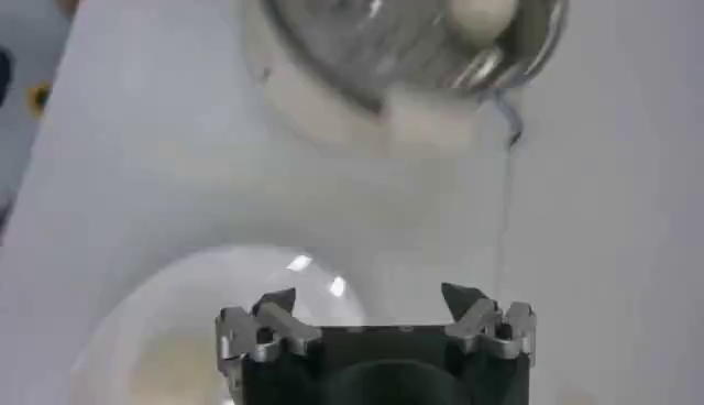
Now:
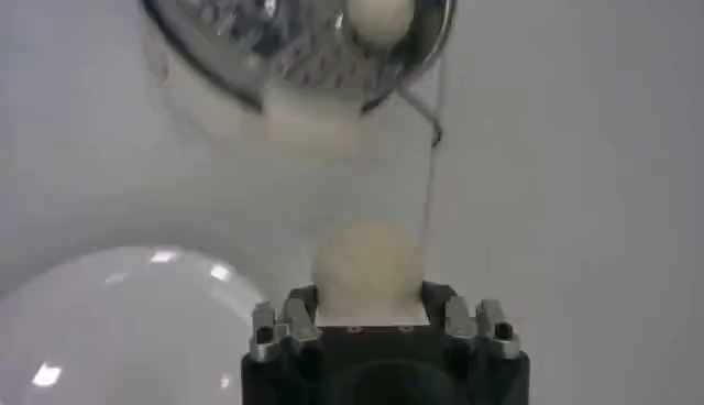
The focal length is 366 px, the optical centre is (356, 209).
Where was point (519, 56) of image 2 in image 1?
[599, 50]
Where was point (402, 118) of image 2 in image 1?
[480, 116]
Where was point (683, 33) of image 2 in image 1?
out of view
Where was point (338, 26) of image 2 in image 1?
[435, 24]
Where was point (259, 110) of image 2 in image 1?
[374, 111]
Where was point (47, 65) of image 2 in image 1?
[161, 70]
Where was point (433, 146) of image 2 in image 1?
[511, 145]
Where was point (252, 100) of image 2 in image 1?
[366, 101]
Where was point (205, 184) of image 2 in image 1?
[297, 183]
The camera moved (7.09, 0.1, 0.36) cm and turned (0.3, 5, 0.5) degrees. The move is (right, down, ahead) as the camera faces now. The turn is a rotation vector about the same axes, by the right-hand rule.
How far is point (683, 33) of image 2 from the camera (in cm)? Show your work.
Same point in image 1: out of view, so can't triangulate
Depth ≈ 83.4 cm
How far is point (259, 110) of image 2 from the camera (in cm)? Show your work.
Same point in image 1: (374, 111)
Lens distortion: small
Without the rotation = (374, 111) rotated by (-0.3, -5, -0.5) degrees = (341, 113)
Parallax in x = 341 − 259 = 82 px
Pixels from centre = 341 − 356 = -15 px
Depth = (focal length × move right − pixels from centre × move ahead) ÷ parallax = (366 × 7.09 − (-15) × 0.36) ÷ 82 = (2594.94 − (-5.4)) ÷ 82 = 2600.34 ÷ 82 = 31.7 cm
